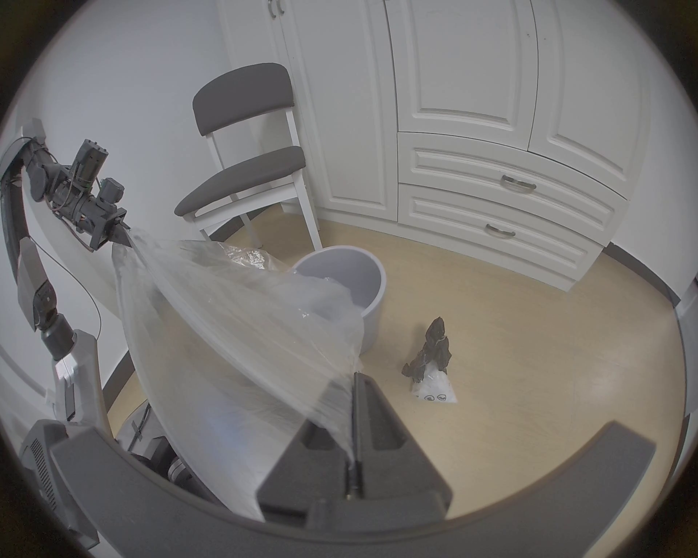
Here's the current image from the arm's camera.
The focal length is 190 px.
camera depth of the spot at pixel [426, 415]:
15.0 in.
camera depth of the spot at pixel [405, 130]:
19.4 in.
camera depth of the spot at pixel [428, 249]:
30.1 in.
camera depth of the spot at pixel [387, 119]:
19.3 in.
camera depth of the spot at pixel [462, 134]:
16.1 in.
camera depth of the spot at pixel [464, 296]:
23.1 in.
